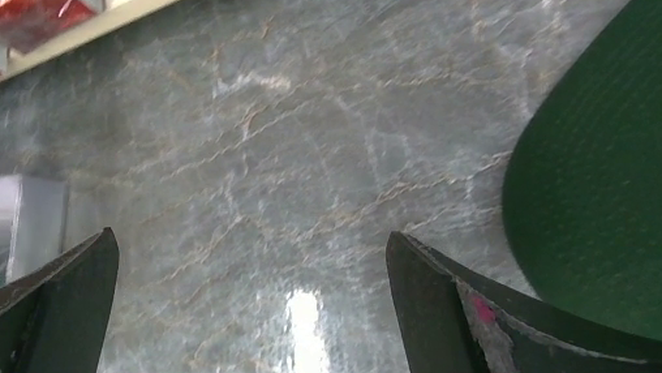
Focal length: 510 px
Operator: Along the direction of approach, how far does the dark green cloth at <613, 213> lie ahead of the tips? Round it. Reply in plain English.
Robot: Looks like 2 cm.
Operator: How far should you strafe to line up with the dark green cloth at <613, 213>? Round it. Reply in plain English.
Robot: 12 cm to the right, approximately.
